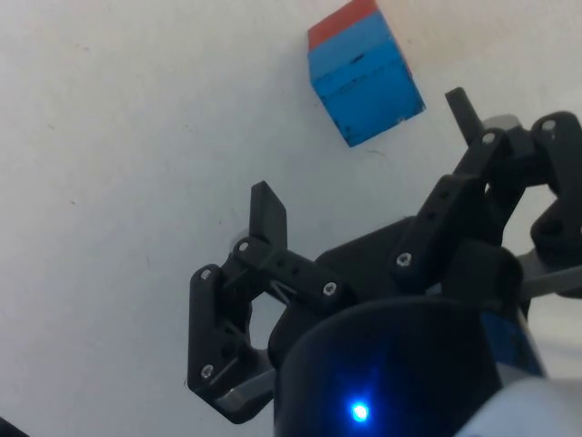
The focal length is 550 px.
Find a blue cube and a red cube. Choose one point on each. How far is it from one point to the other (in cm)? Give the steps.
Blue cube: at (364, 78), depth ≈ 30.5 cm
Red cube: at (340, 22), depth ≈ 35.5 cm
Gap in the image plane ≈ 5.0 cm
Depth gap = 35.5 - 30.5 = 5.0 cm
Distance = sqrt(gap in the image plane^2 + depth gap^2) = sqrt(5.0^2 + 5.0^2) = 7.1 cm
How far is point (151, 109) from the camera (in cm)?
42.4
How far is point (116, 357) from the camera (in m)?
0.59
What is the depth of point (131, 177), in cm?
46.0
